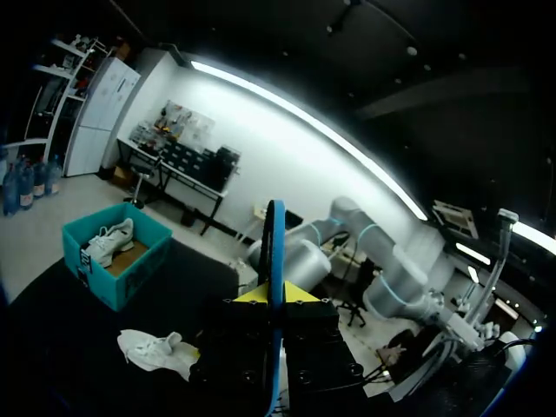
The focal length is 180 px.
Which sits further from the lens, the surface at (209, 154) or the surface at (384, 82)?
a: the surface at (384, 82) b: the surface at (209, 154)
b: the surface at (209, 154)
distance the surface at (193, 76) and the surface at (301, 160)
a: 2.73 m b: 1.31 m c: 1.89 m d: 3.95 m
a: 2.73 m
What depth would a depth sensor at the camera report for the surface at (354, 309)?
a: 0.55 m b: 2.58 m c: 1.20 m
b: 2.58 m
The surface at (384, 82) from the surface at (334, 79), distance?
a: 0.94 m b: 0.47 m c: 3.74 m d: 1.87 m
a: 0.94 m
